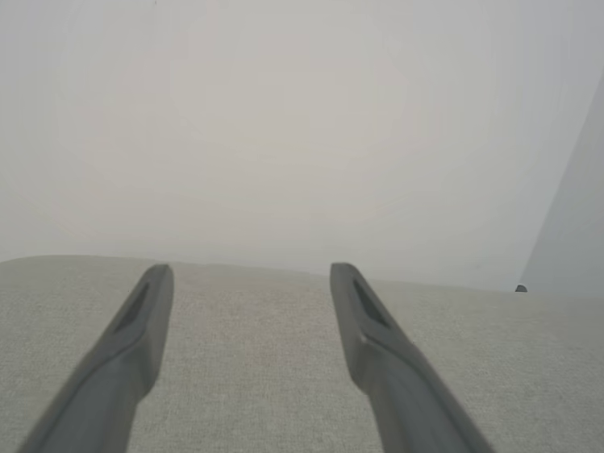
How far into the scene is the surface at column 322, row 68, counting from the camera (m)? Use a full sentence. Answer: Along the camera's viewing axis, the surface at column 322, row 68 is 0.656 m out.
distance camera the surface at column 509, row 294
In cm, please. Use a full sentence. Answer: Measured from the camera, the surface at column 509, row 294 is 55.5 cm away.
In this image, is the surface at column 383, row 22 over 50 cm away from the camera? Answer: Yes.
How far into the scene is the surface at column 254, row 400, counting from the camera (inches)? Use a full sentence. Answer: The surface at column 254, row 400 lies at roughly 12.2 in from the camera.
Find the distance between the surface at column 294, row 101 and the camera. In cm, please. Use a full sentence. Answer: The camera sees the surface at column 294, row 101 at a depth of 67.5 cm.
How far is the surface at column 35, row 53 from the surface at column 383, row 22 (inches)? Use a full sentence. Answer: The distance separating the surface at column 35, row 53 and the surface at column 383, row 22 is roughly 22.3 in.
